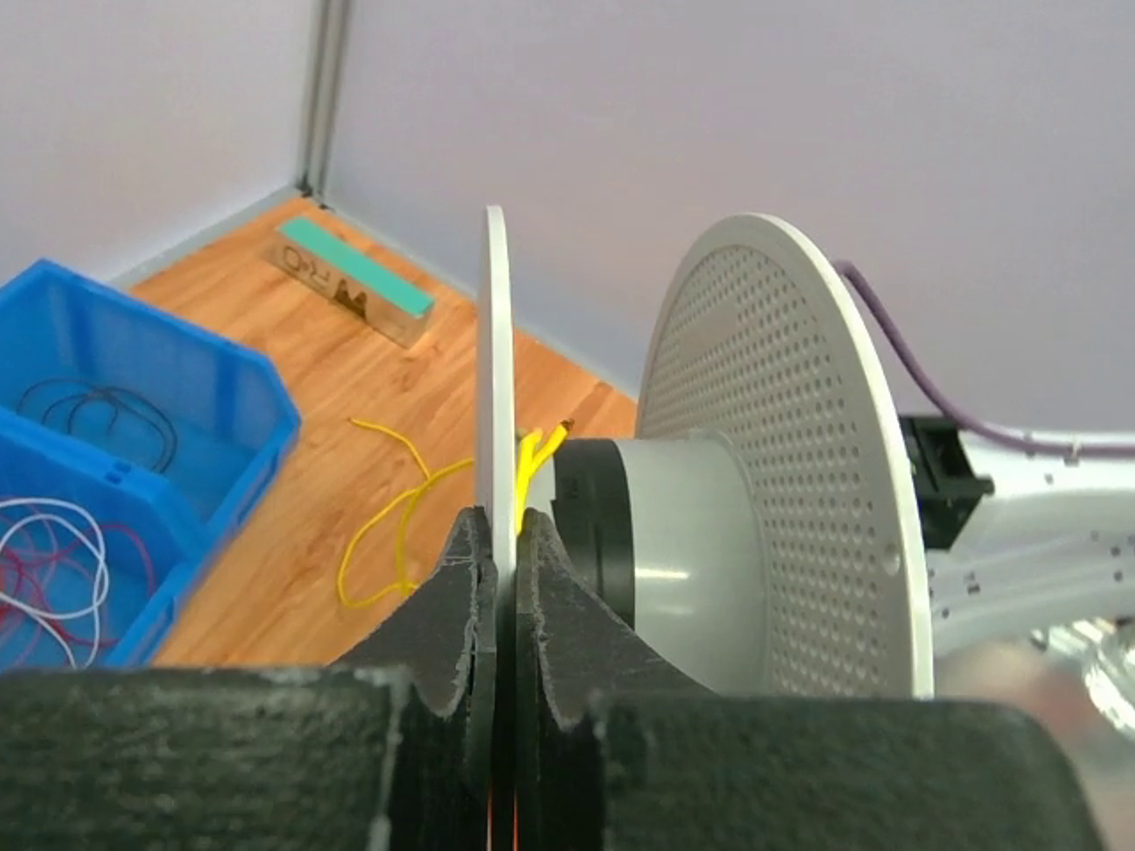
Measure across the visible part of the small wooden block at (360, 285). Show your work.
Physical span ≈ 19.9 cm
Endpoints: (275, 232), (425, 326)
Span in pixels = √((425 - 275)² + (326 - 232)²) = 177 px
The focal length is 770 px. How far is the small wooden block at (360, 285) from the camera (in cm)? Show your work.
Distance = focal length · physical span / span in pixels = 770 · 19.9 / 177 = 86.6 cm
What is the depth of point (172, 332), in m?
0.62
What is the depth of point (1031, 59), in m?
0.61
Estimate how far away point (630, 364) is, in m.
0.96
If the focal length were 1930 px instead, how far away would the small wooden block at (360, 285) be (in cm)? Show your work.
Distance = focal length · physical span / span in pixels = 1930 · 19.9 / 177 = 217.0 cm
